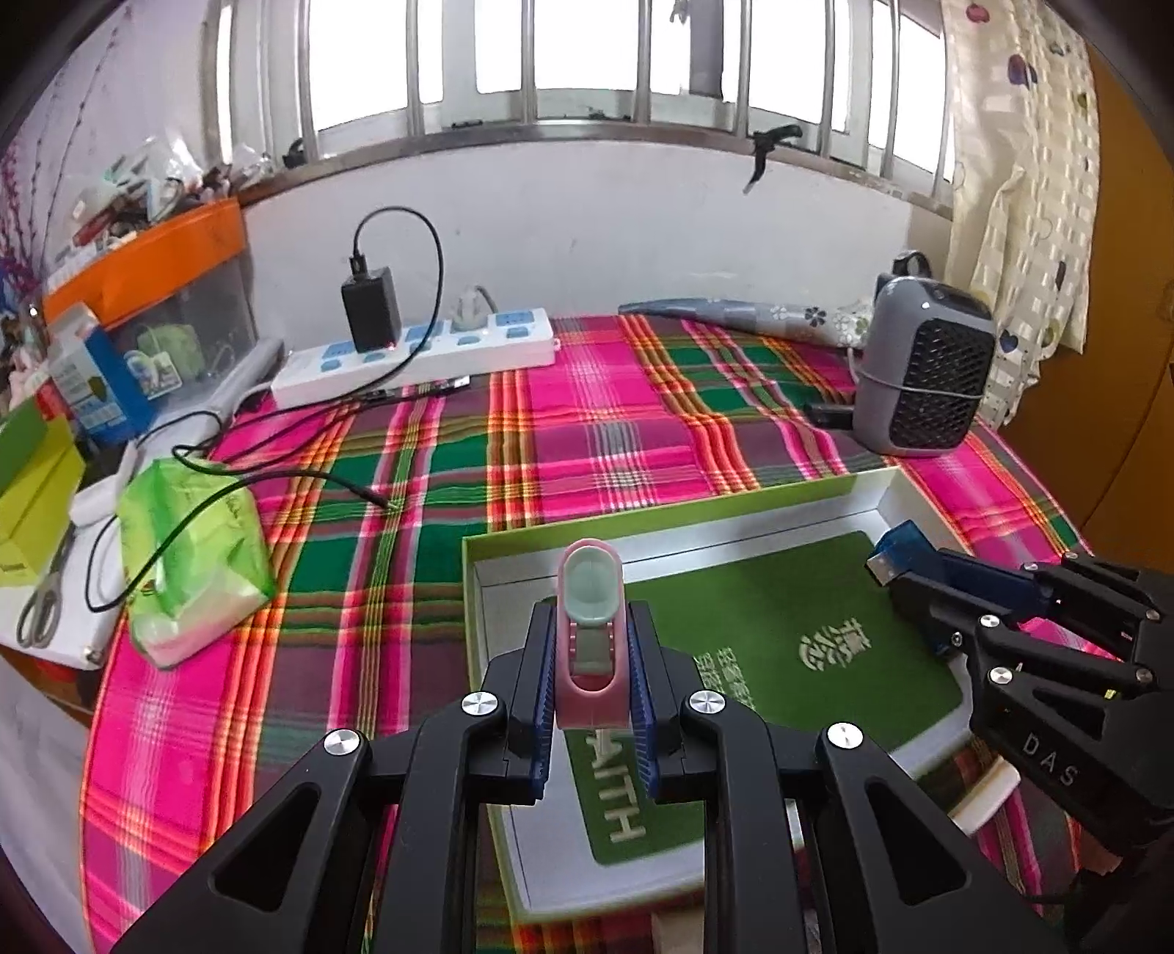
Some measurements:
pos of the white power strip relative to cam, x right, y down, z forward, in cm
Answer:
[-5.7, -13.0, 34.7]
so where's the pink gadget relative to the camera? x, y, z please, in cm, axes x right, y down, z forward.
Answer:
[0.2, 2.6, 10.9]
